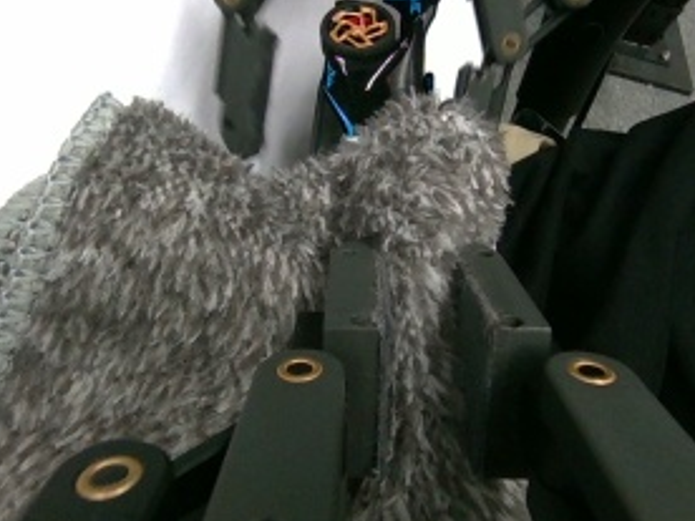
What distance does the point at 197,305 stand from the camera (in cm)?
9.8

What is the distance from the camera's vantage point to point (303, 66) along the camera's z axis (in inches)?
9.03

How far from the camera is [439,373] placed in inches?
3.31

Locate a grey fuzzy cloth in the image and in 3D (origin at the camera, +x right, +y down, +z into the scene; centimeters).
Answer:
[169,273], at (-3.2, 0.2, 9.8)

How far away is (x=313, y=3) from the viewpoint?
245 mm

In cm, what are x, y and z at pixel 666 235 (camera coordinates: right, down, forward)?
(15.6, -1.2, 26.2)

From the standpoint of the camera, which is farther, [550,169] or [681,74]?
[681,74]

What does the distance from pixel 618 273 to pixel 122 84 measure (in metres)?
0.23

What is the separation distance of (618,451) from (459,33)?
236 millimetres

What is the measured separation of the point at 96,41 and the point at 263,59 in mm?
89

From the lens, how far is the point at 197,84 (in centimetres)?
21.6

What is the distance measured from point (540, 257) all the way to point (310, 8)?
17.1 centimetres

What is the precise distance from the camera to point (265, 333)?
0.317 ft

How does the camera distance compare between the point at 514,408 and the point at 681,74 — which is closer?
the point at 514,408

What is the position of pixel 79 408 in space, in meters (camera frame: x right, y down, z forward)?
(-0.046, 0.025, 0.095)

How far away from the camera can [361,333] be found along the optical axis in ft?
0.24

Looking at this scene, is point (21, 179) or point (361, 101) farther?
point (21, 179)

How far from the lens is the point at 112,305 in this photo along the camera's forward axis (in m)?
0.10
